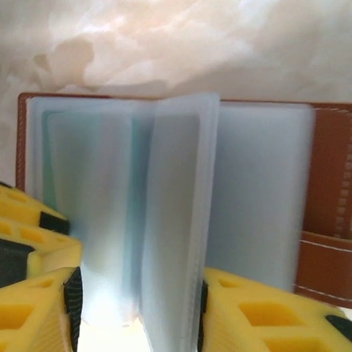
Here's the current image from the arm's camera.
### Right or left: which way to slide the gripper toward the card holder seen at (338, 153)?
My answer: right.

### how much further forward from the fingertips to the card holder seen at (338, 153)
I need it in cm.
Around 3.0 cm to go.

